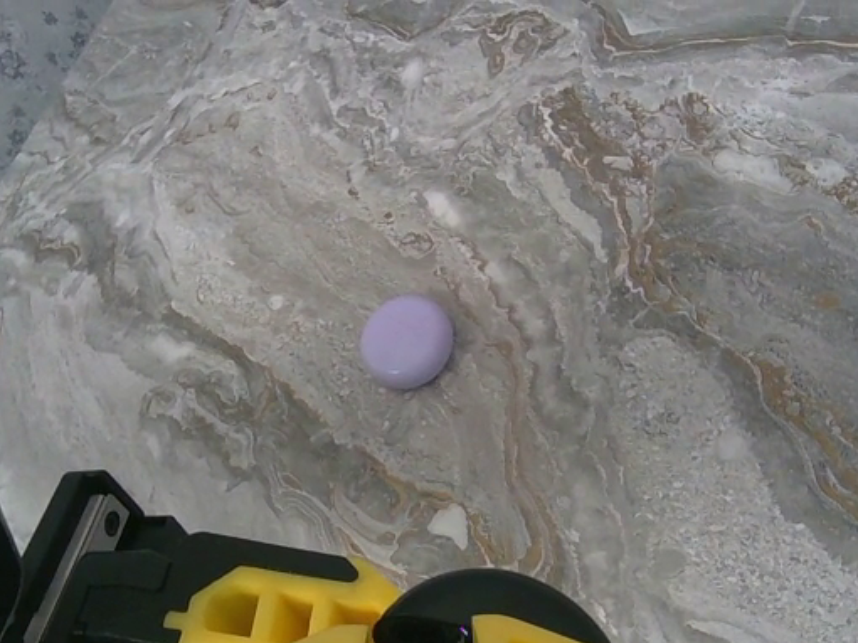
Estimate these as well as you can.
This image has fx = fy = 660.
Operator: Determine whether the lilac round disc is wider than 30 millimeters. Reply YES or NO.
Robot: YES
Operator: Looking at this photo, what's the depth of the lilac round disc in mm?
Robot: Its depth is about 331 millimeters.
